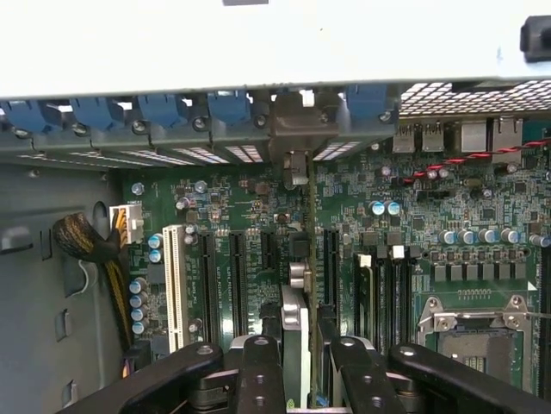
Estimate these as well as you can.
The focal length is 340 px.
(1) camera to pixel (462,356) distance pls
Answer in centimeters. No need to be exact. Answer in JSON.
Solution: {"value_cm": 22}
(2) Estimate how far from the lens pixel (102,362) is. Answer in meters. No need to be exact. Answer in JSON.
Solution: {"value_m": 0.20}
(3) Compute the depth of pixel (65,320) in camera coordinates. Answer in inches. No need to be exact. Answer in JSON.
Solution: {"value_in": 7}
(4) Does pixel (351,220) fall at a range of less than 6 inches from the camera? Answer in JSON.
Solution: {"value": false}
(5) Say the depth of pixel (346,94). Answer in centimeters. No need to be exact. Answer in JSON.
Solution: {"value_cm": 10}
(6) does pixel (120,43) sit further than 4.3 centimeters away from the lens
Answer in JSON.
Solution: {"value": true}
